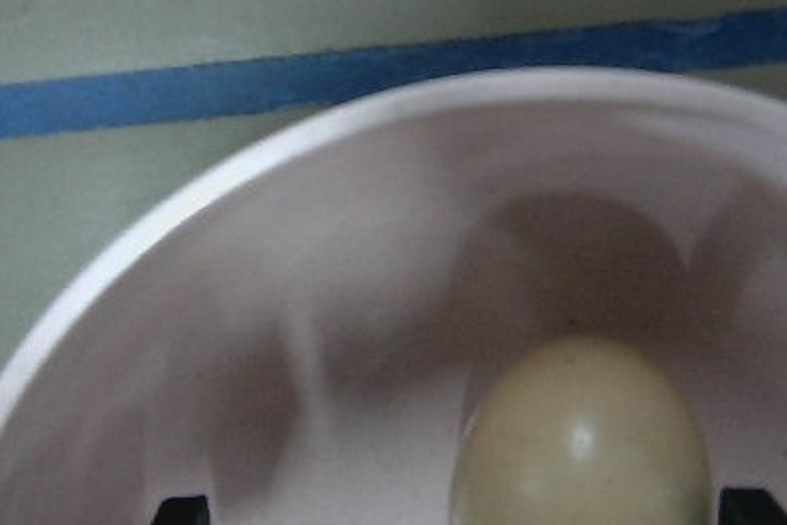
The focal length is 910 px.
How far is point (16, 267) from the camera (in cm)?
17.0
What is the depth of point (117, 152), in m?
0.167
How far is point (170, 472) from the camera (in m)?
0.152
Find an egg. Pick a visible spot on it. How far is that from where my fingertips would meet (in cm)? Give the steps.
Where the fingertips would meet: at (458, 524), depth ~ 16.0 cm
Egg: at (582, 480), depth ~ 14.1 cm
Forward = object depth - fingertip depth = 14.1 - 16.0 = -1.9 cm
Right of the fingertips ~ 1.8 cm
Down from the fingertips ~ -1.4 cm
Total distance = sqrt(forward**2 + right**2 + down**2) = sqrt((-1.9)**2 + 1.8**2 + (-1.4)**2) = 3.0 cm
